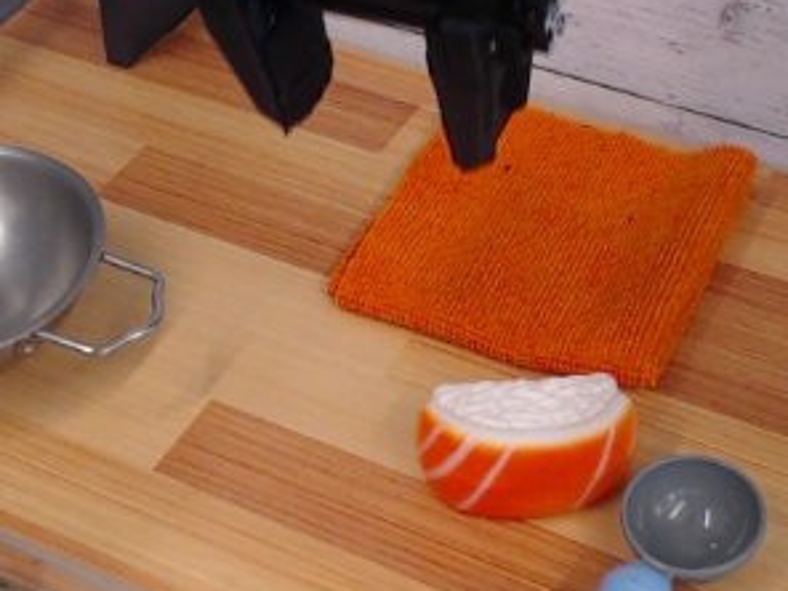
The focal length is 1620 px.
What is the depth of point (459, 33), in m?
0.361
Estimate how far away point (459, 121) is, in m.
0.386
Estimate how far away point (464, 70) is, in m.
0.369
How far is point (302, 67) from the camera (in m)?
0.419
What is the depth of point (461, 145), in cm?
39.5
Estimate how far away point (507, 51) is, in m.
0.373
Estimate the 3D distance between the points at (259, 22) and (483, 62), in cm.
6.3
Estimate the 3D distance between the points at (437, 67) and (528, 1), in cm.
2.7
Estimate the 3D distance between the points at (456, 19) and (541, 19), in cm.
1.9
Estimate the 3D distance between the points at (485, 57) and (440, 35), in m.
0.011
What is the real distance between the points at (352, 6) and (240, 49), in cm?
3.4
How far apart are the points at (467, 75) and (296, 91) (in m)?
0.066
